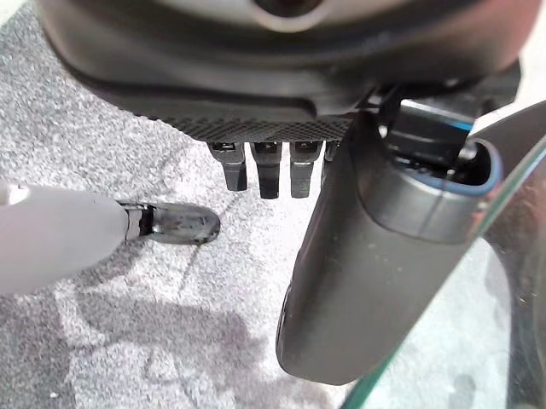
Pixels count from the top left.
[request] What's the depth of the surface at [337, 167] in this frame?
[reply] 0.061 m
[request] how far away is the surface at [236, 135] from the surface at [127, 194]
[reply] 0.400 m
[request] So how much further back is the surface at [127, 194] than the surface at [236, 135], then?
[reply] 0.323 m
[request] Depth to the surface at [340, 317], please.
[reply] 0.067 m
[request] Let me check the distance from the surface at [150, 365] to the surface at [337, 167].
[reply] 0.462 m
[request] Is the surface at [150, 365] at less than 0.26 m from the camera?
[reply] No
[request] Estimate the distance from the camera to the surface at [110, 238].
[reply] 0.255 m
